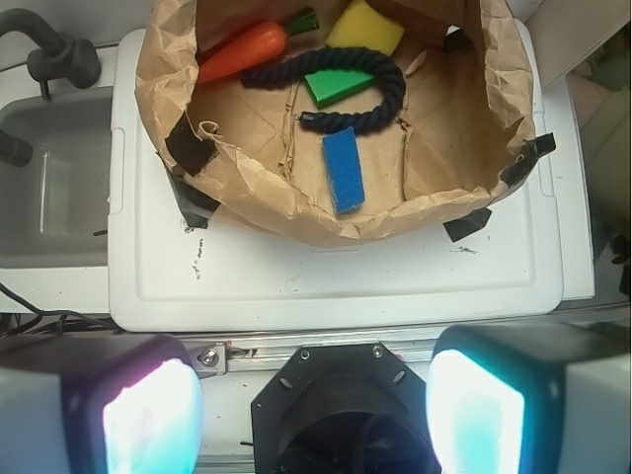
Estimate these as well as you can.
The straight-line distance between the brown paper bag at (237, 193) and the grey tub at (49, 177) is 28.2 centimeters.
The physical width of the blue sponge at (343, 168) comes out to 2.9 centimeters.
In this image, the depth of the blue sponge at (343, 168) is roughly 27.8 centimeters.
Weighing the brown paper bag at (237, 193) against the grey tub at (49, 177) for camera distance, the nearer is the brown paper bag.
Judging from the image, the blue sponge at (343, 168) is about 7.0 centimeters long.
